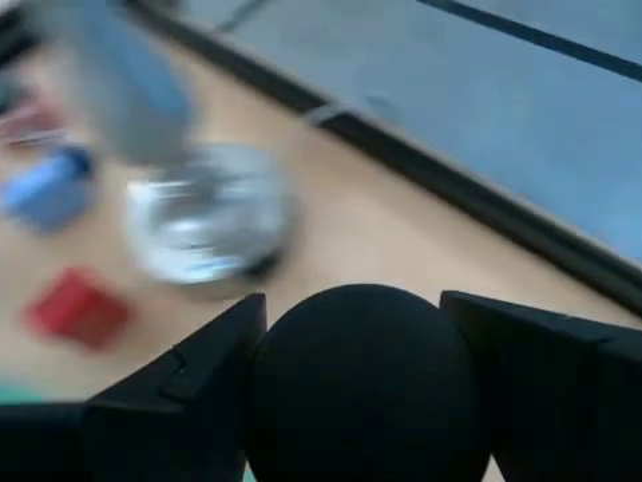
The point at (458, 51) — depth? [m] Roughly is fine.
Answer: Close to 1.60 meters.
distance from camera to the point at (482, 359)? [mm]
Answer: Looks like 83 millimeters.
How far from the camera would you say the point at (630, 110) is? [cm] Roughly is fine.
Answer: About 135 centimeters.
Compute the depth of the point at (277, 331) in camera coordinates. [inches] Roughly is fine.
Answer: Estimated at 3 inches.
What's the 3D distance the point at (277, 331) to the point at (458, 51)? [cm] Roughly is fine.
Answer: Looks like 175 centimeters.
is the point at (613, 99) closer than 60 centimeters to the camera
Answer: No
